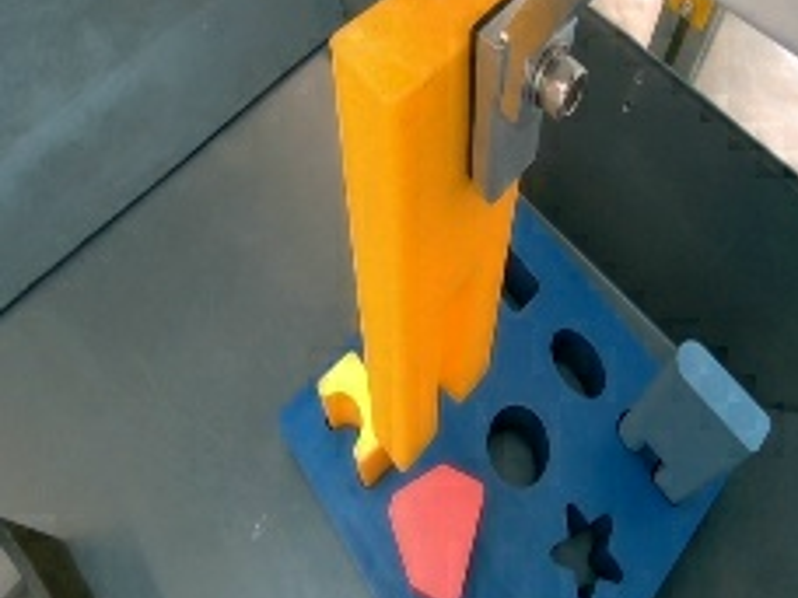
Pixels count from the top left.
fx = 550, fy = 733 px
Prompt: Determine whether the block seen at (435, 522) is narrower than 10 cm.
Response: Yes

Prompt: The block seen at (435, 522) — depth in centimeters? Number only.
Response: 30.7

